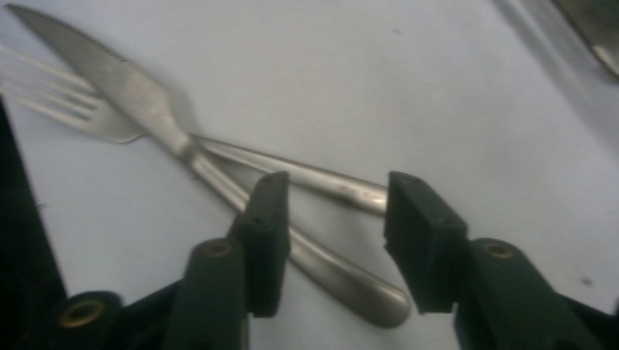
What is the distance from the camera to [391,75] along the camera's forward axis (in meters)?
0.15

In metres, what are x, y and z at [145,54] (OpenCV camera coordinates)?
(-0.082, -0.061, 0.158)

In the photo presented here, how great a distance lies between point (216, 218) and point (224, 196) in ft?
0.03

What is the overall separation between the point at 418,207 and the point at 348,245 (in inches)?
2.61

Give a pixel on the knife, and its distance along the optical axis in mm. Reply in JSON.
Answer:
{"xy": [132, 88], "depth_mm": 155}

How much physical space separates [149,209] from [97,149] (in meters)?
0.04

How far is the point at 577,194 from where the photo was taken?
0.14m

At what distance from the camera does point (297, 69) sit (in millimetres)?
154

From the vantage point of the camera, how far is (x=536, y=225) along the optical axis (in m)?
0.14

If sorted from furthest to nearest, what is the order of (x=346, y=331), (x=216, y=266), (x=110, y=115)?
(x=110, y=115) > (x=346, y=331) > (x=216, y=266)

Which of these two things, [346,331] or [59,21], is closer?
[346,331]

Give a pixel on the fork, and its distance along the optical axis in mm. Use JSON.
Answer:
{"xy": [66, 94], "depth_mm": 155}

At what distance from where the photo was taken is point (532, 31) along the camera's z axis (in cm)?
15.4

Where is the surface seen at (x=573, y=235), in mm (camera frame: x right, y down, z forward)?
(113, 26, 135)

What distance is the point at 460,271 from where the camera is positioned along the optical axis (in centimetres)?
6.9

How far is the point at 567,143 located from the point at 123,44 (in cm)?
21.8

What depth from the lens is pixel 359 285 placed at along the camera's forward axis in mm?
134

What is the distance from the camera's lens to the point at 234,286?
0.186ft

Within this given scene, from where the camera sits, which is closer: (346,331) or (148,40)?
(346,331)
